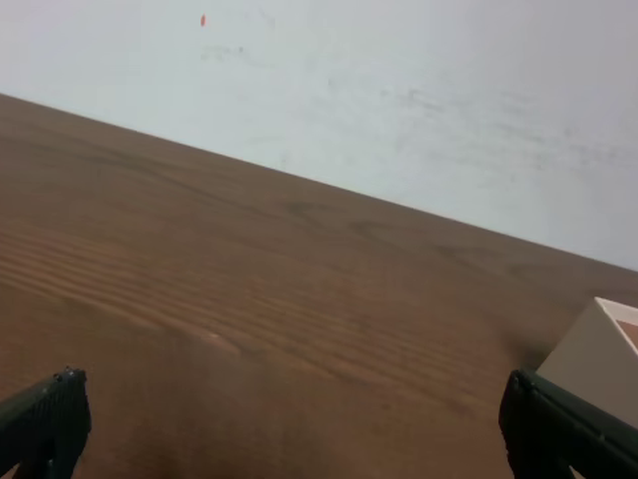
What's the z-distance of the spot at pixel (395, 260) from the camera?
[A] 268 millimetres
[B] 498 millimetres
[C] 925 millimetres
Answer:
[B] 498 millimetres
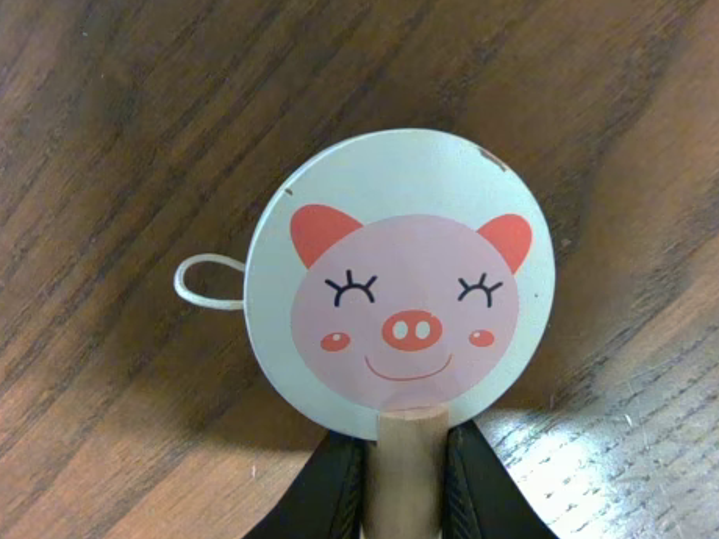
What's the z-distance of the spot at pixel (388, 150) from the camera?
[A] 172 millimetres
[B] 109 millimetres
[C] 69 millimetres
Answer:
[C] 69 millimetres
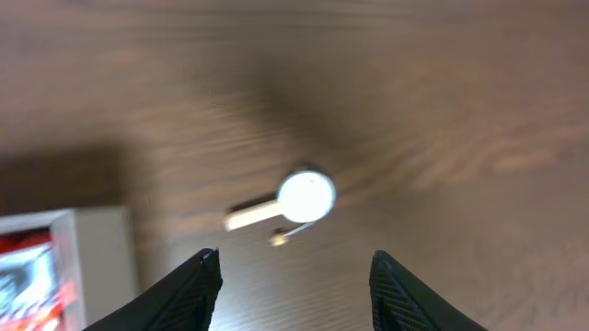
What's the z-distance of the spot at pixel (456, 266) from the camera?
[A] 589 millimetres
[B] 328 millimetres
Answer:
[B] 328 millimetres
